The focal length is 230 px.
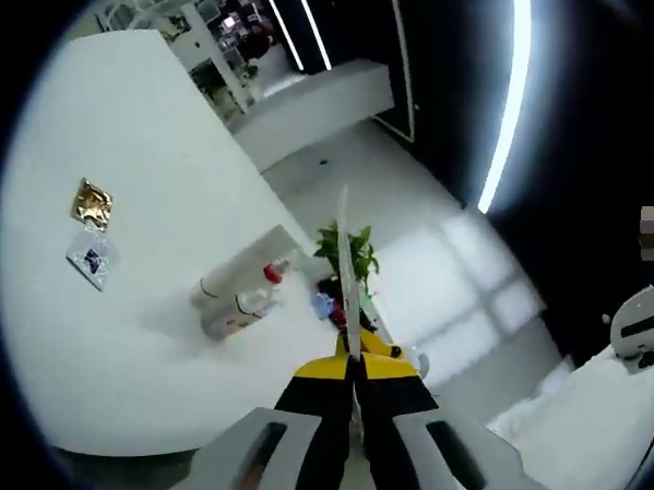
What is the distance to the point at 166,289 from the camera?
0.851 ft

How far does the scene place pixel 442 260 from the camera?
235.1cm

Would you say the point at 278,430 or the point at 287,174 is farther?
the point at 287,174

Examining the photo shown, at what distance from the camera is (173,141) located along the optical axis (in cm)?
43.0

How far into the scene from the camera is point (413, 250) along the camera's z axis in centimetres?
248.0

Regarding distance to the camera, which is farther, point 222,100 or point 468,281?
point 222,100

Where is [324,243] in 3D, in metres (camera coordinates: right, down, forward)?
(-0.010, -0.005, 1.117)

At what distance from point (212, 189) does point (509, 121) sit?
2.190 m

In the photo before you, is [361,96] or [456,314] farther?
[361,96]

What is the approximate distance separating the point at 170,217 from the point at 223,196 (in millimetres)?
284

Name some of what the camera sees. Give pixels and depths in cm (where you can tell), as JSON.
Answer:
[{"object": "white table", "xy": [108, 358]}, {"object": "silvery sachet", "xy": [90, 255]}, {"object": "green potted plant", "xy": [354, 252]}, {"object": "gold sachet", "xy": [91, 203]}, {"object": "red cap", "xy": [270, 275], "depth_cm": 33.8}, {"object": "white box", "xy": [242, 262], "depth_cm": 29.5}]

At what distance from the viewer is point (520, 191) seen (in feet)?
6.639

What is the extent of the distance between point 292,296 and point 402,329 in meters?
1.802

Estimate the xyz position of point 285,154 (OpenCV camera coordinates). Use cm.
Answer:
(-57.2, -121.3, 291.1)

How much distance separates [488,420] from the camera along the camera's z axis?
1.433 meters

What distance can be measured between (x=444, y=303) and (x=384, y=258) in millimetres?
841

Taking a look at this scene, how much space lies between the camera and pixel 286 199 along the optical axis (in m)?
3.231

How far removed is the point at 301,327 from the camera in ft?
2.200
